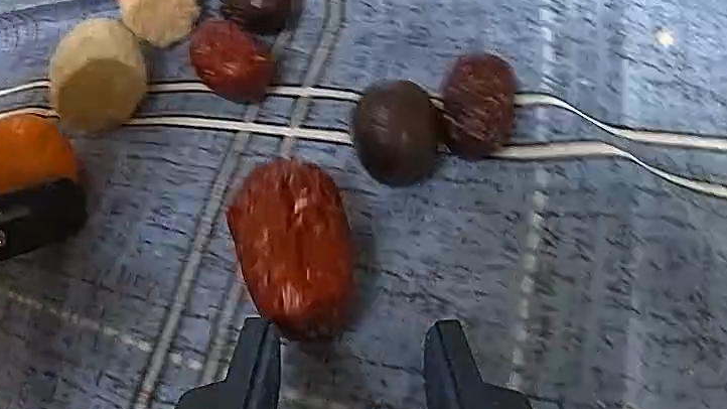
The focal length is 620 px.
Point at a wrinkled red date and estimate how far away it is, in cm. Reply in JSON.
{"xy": [285, 214], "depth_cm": 13.0}
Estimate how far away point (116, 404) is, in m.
0.143
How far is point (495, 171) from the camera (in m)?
0.150
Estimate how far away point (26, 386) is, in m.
0.153
